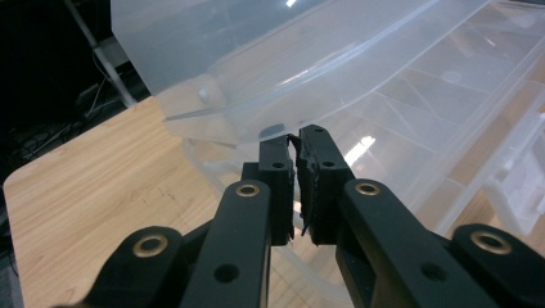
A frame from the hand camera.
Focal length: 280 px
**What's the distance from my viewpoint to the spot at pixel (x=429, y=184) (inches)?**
Estimated at 11.0in.

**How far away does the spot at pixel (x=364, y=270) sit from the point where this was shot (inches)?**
That's 2.9in.

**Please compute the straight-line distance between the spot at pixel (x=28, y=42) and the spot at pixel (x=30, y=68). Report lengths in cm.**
About 17.7cm, straight-line.

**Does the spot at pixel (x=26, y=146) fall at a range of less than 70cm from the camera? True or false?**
false

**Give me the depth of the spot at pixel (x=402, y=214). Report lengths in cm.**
I'd estimate 6.8cm.

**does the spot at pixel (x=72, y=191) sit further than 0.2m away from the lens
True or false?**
true

